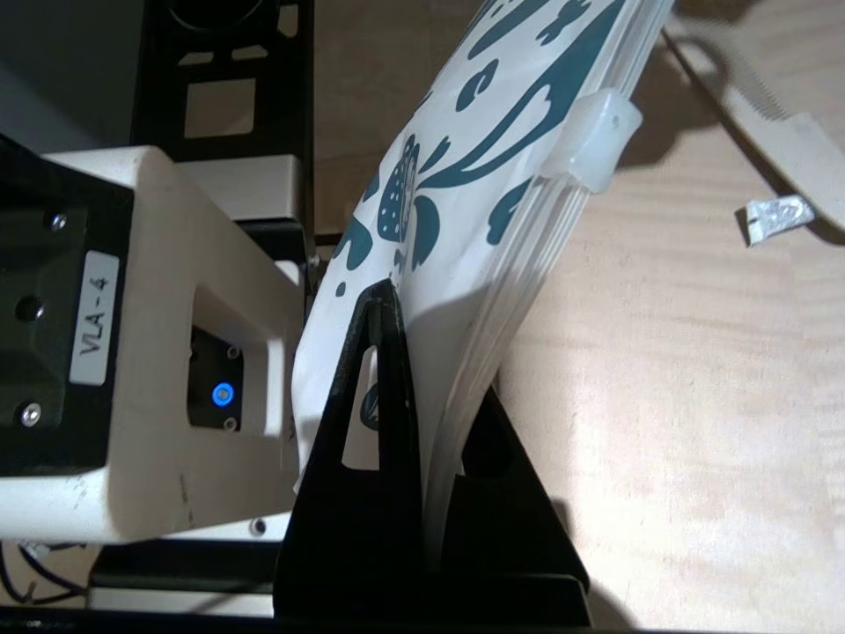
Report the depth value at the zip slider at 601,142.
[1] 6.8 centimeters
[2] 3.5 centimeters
1
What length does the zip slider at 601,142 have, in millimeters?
12 millimeters
